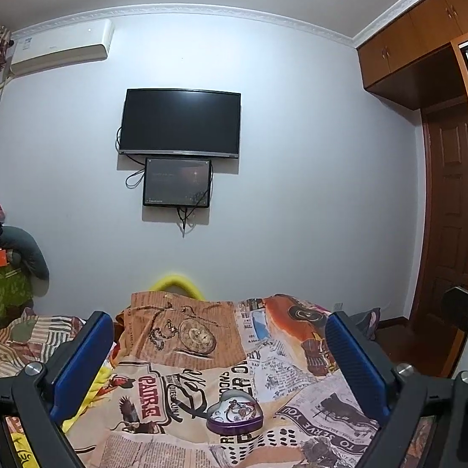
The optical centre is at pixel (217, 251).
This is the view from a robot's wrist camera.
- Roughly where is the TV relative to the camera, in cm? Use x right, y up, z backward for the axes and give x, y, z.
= (-23.7, 71.8, -145.7)
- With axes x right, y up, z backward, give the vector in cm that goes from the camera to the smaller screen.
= (-25.2, 34.7, -149.6)
